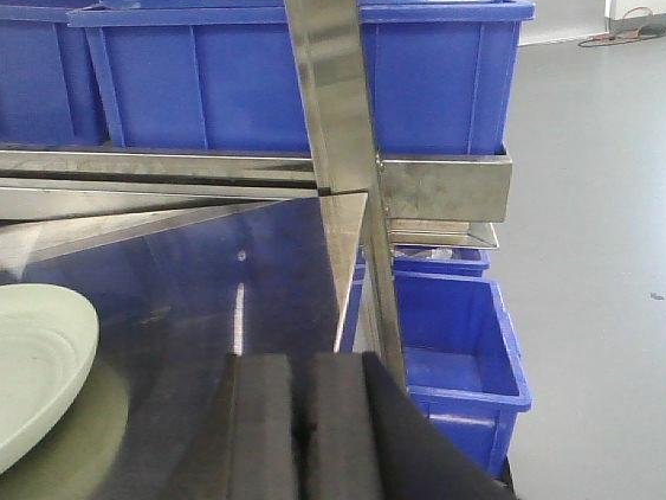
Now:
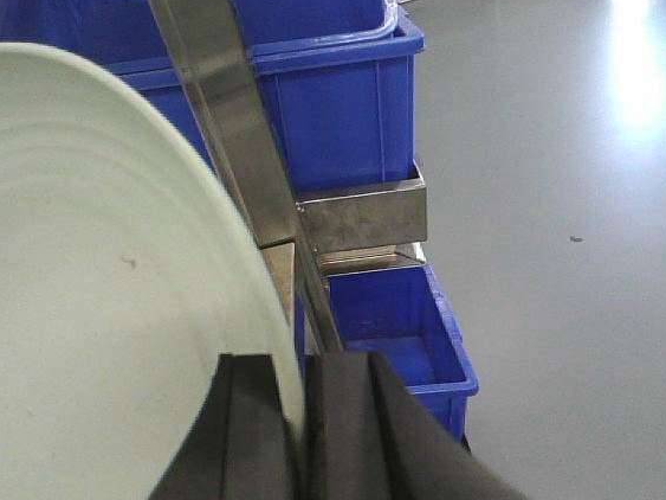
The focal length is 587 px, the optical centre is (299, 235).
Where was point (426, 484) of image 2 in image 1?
on the gripper
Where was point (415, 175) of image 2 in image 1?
[502, 153]
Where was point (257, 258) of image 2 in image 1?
moved
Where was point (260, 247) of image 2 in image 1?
[332, 193]
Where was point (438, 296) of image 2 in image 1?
[501, 315]
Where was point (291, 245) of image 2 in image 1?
[364, 195]
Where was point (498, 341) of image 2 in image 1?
[556, 383]
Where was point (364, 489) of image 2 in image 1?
on the gripper
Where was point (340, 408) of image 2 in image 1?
on the gripper
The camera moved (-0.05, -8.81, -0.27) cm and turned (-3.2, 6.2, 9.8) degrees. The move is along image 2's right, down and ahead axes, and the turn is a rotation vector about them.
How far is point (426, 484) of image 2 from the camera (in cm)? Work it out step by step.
In image 1: it moves with the camera, so can't triangulate
Depth by eye: about 7.4 cm
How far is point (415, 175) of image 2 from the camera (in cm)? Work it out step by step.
In image 1: (502, 153)
Lens distortion: small
Without the rotation = (502, 153) rotated by (3.2, -6.2, -9.8) degrees = (416, 95)
Shift in y = 95 - 175 = -80 px
Pixels from centre = 95 - 235 = -140 px
Depth = (focal length * move down - pixels from centre * move ahead) / shift = (587 * (-8.81) - (-140) * (-0.27)) / (-80) = (-5171.47 - 37.8) / (-80) = -5209.27 / (-80) = 65.1 cm
